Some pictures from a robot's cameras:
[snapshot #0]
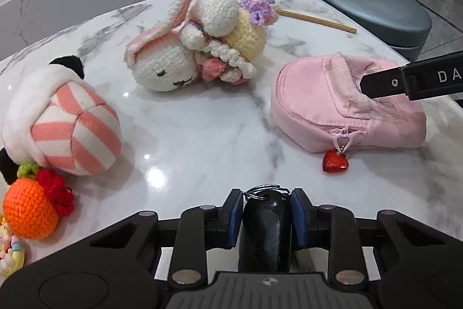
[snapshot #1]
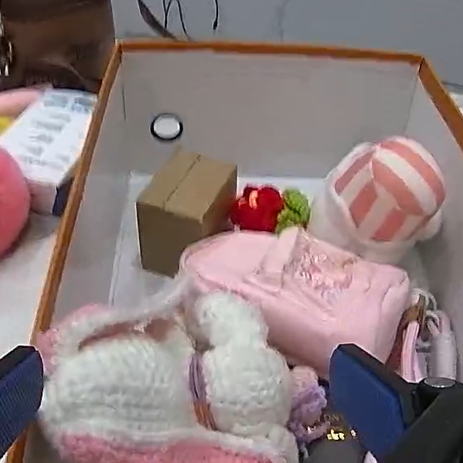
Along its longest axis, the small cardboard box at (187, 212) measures 8 centimetres.
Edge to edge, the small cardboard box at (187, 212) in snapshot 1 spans 6 centimetres.
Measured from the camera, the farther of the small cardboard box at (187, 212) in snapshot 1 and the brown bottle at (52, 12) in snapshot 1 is the brown bottle.
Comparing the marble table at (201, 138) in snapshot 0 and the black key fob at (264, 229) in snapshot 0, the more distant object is the marble table.
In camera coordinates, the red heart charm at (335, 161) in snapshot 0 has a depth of 19 centimetres.
